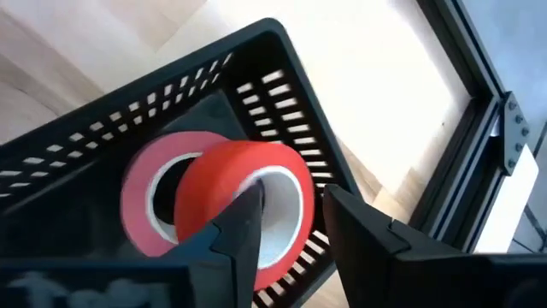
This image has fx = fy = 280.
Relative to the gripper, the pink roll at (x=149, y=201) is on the left.
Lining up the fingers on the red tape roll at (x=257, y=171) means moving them 1.6 centimetres left and 1.0 centimetres up.
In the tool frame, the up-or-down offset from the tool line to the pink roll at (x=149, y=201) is 0.4 centimetres down.
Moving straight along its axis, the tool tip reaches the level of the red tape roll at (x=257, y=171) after 0.5 centimetres.
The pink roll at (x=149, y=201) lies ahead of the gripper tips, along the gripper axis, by 0.6 centimetres.
